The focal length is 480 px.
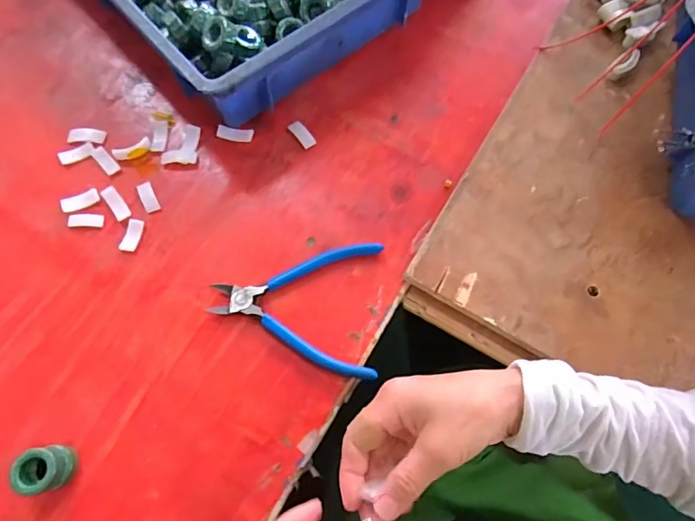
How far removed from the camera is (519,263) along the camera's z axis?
41.7 centimetres

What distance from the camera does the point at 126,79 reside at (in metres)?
0.499

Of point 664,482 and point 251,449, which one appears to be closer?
point 664,482

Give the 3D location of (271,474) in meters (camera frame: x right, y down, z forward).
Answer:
(-0.057, 0.164, 0.377)

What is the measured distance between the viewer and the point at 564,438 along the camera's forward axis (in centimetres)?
30.3

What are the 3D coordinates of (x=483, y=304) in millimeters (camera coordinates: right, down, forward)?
(117, 37, 407)

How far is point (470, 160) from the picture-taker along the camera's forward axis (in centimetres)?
46.1

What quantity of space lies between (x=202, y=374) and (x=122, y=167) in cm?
21.3

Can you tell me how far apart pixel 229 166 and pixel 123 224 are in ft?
0.350

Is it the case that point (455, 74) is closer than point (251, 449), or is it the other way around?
point (251, 449)

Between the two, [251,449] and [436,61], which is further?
[436,61]

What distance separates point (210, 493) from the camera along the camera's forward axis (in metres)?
0.370

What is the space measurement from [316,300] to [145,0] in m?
0.334

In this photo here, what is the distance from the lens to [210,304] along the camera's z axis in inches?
16.48

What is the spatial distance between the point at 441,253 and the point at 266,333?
16.5cm

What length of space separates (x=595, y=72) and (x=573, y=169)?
119 millimetres

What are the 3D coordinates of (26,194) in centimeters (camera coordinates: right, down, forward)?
(-28.6, -5.9, 45.8)

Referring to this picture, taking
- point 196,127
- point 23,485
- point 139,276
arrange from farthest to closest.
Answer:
point 196,127, point 139,276, point 23,485

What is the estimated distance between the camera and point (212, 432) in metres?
0.383

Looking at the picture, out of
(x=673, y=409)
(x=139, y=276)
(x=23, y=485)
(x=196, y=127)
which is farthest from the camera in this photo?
(x=196, y=127)

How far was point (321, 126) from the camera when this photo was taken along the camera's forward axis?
48.3 centimetres

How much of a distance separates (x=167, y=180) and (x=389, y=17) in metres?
0.275

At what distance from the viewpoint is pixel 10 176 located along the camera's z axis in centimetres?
46.3
